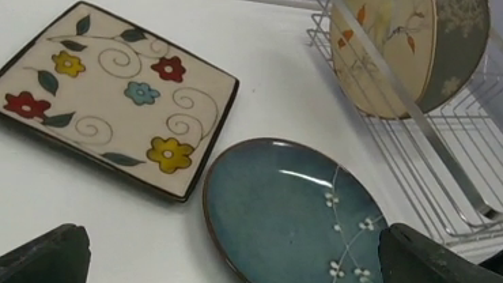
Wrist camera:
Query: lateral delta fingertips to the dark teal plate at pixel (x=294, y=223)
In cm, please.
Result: My estimate is 4.8 cm to the right.
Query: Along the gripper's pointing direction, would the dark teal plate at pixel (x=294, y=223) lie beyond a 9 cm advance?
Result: yes
